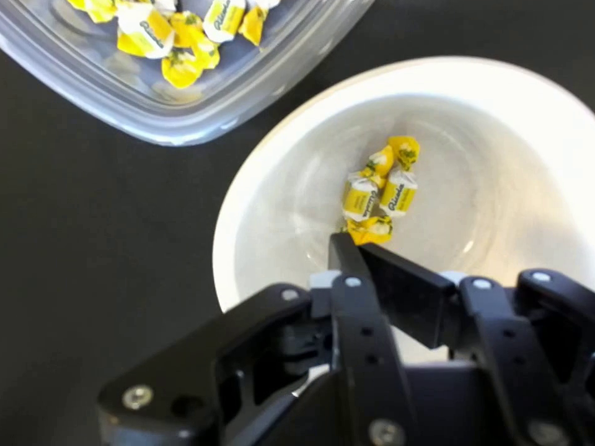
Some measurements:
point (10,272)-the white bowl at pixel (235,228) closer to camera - The white bowl at pixel (235,228).
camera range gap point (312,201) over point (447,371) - 14.3 cm.
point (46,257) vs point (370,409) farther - Point (46,257).
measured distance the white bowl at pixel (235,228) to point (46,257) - 15.1 cm.
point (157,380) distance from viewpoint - 8.8 cm.
